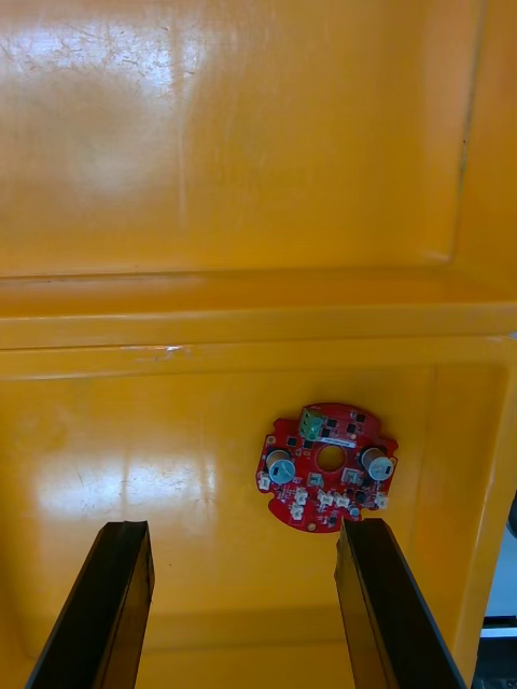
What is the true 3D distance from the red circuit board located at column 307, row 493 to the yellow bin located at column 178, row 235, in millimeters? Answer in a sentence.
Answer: From the red circuit board located at column 307, row 493 to the yellow bin located at column 178, row 235 it is 183 millimeters.
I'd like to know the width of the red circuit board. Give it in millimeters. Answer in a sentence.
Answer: The true width of the red circuit board is 88 millimeters.
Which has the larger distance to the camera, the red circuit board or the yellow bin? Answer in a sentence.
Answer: Depth comparison of the red circuit board and the yellow bin: the farther is the red circuit board.
